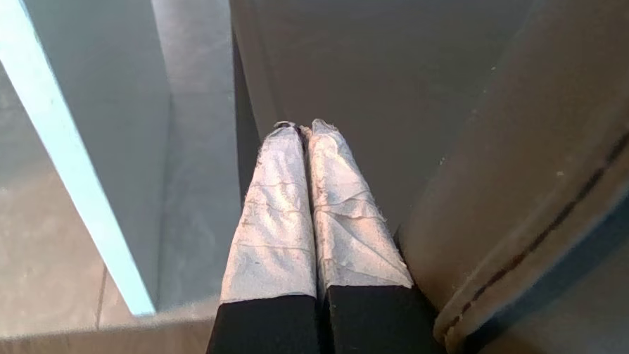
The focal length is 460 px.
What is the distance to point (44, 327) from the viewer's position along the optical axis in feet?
2.439

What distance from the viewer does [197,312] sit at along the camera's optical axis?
2.610 feet

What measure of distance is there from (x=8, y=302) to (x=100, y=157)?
456 millimetres

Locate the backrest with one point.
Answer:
[584,153]

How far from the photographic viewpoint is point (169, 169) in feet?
3.320

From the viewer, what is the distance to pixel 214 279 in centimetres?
83.7

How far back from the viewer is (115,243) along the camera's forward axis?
23.83 inches

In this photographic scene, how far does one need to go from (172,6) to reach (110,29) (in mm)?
986

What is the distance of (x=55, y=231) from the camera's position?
0.872m

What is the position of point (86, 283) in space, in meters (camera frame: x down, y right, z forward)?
(0.198, -0.421, 0.804)

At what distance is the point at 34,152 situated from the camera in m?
1.010

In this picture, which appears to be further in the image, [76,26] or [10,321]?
[10,321]

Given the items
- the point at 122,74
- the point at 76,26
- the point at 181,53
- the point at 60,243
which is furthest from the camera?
the point at 181,53

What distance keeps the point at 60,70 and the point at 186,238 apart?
1.748 feet

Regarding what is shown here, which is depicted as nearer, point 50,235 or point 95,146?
point 95,146

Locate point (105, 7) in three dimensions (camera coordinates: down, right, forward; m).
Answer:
(-0.232, -0.285, 0.589)

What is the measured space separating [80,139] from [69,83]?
0.061 metres

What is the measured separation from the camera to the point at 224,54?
1322 millimetres
